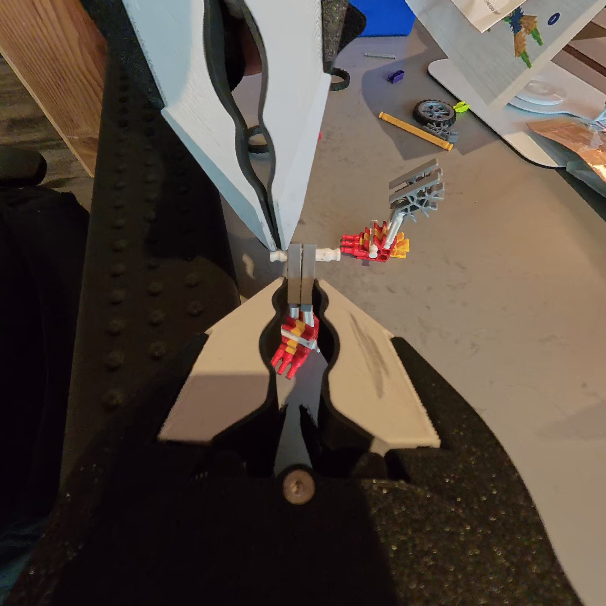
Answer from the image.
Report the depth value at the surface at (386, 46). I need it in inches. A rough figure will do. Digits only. 16
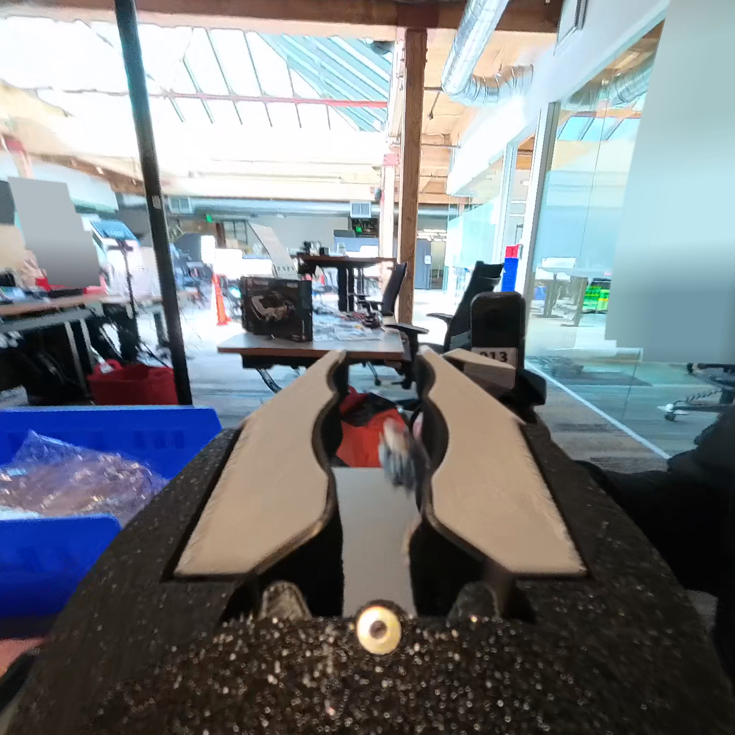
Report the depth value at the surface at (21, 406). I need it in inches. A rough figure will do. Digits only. 105
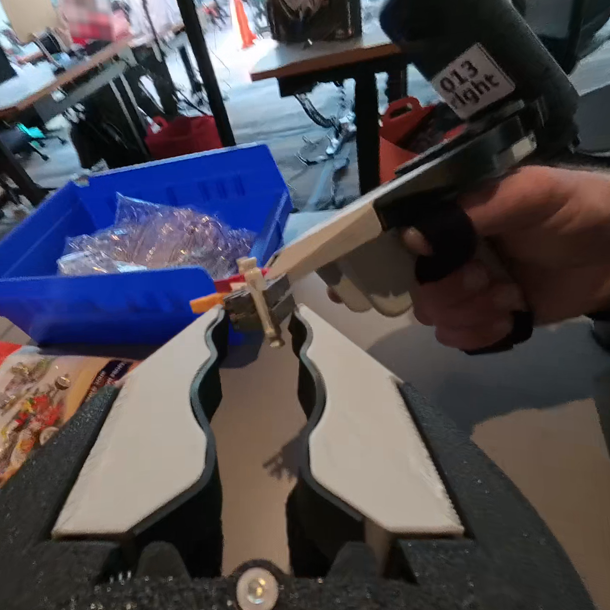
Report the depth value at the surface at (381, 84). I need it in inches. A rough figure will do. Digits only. 117
